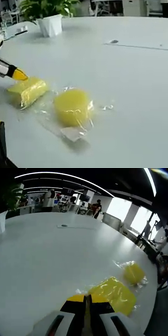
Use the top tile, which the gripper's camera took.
(1) Estimate the distance from the camera to the surface at <103, 69>.
Solution: 0.469 metres.
(2) Report the depth value at the flat block at <27, 91>.
Solution: 0.363 metres.
(3) Between the round block at <72, 107> and the surface at <166, 74>, how much farther out is the latter?
Solution: 0.090 metres.
